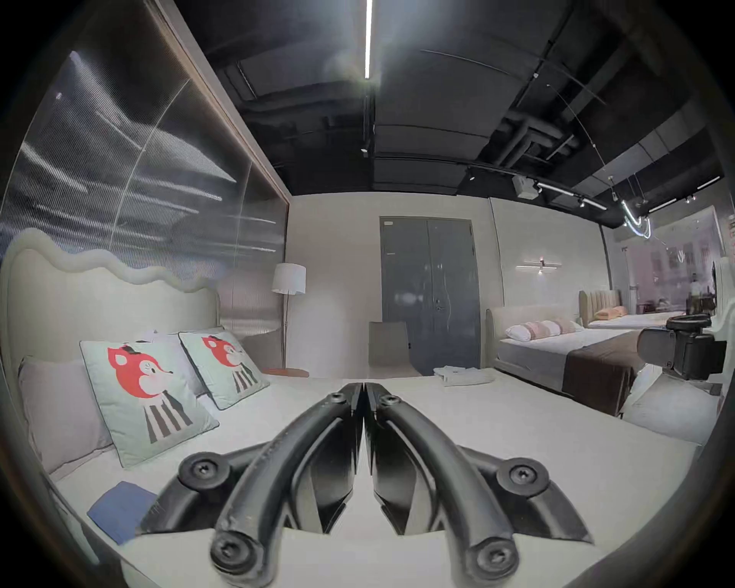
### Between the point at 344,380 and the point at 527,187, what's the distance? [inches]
168.0 inches.

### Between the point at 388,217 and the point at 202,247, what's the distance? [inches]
97.4 inches.

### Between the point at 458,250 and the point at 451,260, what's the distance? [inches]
7.5 inches.

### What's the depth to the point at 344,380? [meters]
1.288 meters.

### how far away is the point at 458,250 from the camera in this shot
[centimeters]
303.6 centimeters.

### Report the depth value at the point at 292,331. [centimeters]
280.6 centimeters.

